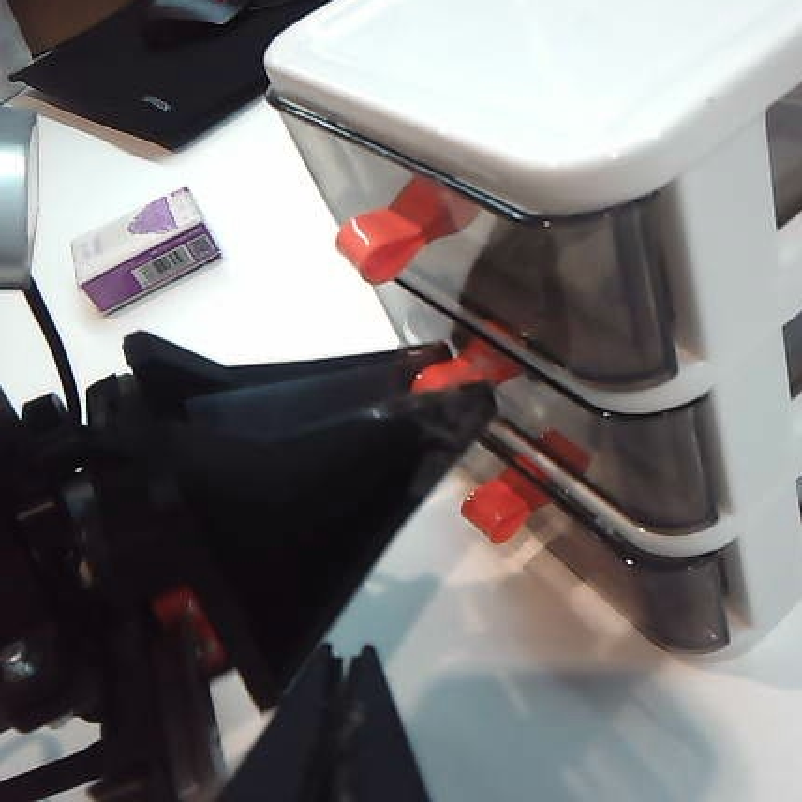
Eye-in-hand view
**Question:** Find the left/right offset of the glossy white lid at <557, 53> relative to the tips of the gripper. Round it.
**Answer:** right: 3 cm

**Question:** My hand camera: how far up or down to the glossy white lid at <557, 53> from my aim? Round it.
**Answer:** up: 4 cm

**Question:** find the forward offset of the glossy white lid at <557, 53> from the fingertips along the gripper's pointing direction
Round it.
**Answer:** 11 cm

